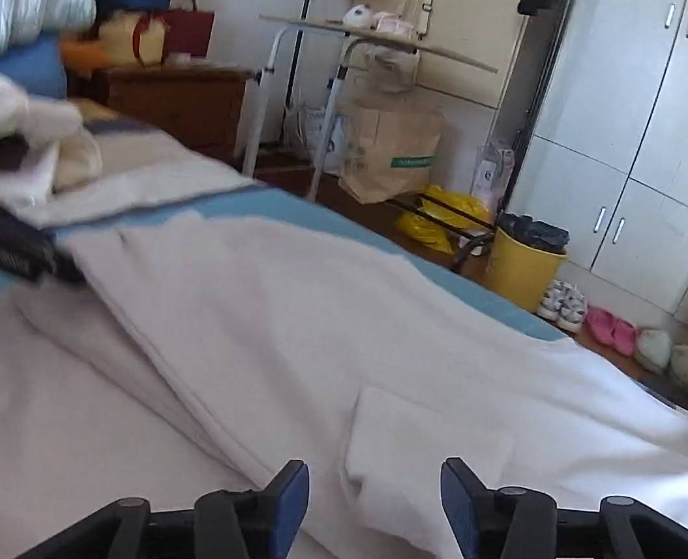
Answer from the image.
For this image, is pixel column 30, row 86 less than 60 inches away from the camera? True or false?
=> True
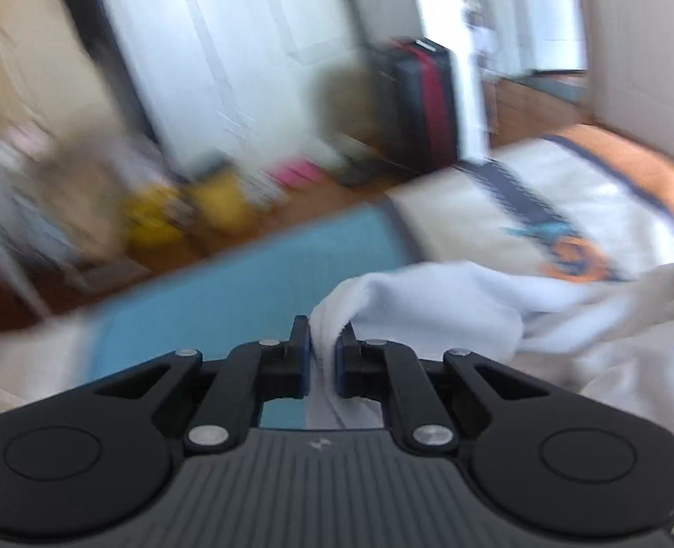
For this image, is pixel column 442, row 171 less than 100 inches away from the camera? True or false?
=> True
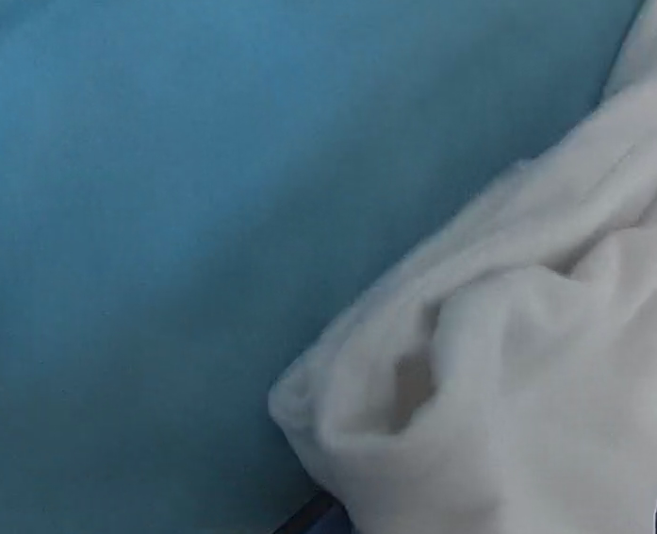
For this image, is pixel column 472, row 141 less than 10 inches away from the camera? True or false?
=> True
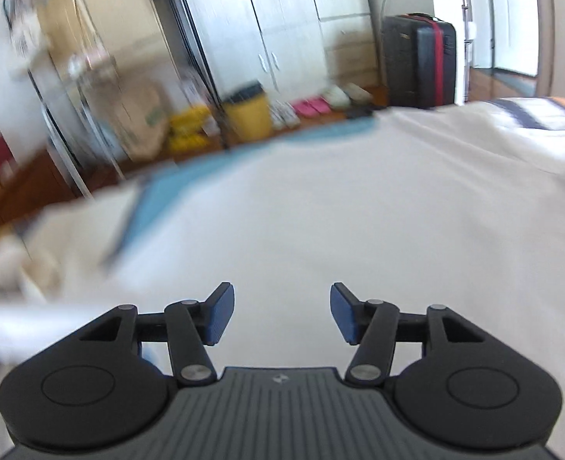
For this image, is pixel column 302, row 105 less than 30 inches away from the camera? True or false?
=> False
